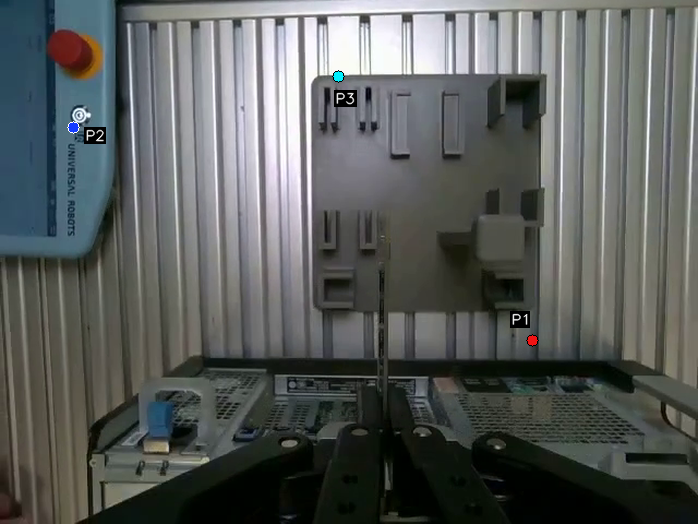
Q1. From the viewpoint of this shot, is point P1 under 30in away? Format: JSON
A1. {"result": true}

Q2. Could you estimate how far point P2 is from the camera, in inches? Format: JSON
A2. {"result_in": 14.4}

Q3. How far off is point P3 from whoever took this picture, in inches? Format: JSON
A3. {"result_in": 15.5}

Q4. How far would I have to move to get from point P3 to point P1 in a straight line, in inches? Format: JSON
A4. {"result_in": 12.1}

